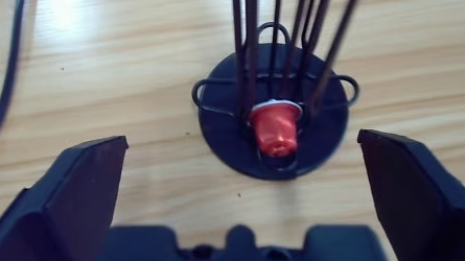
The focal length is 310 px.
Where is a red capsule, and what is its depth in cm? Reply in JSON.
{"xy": [273, 126], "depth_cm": 18.6}
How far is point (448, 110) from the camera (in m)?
0.232
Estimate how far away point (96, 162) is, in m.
0.094
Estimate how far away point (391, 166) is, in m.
0.096
